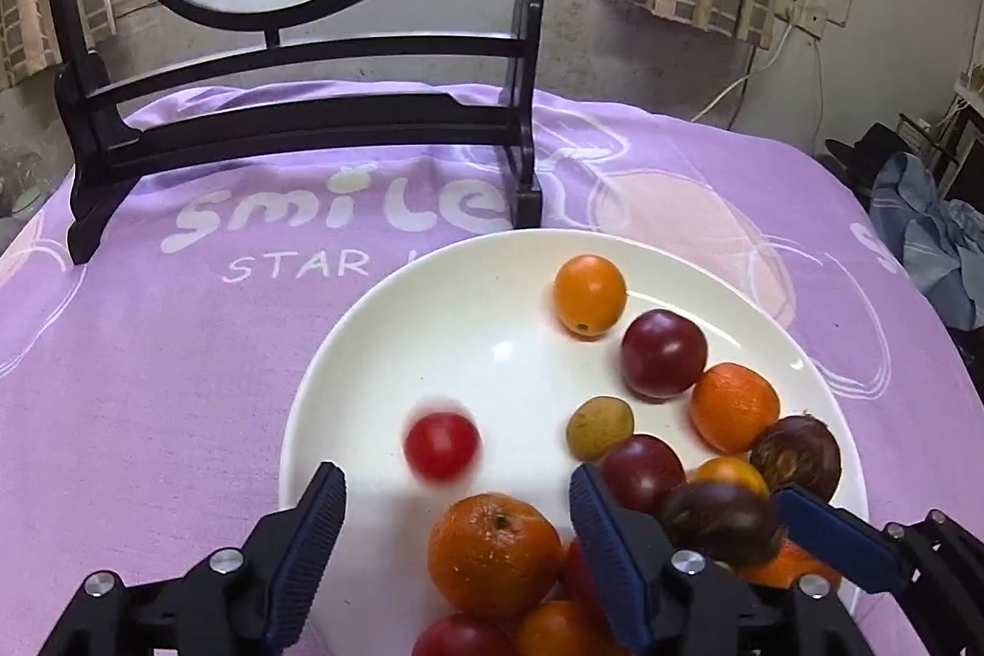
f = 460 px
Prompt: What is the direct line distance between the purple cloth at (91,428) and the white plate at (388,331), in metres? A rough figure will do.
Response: Somewhere around 0.17 m.

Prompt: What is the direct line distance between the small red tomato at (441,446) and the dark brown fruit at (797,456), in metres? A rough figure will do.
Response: Somewhere around 0.14 m.

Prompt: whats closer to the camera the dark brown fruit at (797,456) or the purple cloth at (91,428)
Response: It's the dark brown fruit.

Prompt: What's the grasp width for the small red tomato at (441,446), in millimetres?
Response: The small red tomato at (441,446): about 29 mm.

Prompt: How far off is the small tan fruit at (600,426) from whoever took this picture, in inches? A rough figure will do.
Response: Somewhere near 7 in.

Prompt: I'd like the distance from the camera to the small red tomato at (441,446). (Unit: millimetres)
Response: Its depth is about 164 mm.

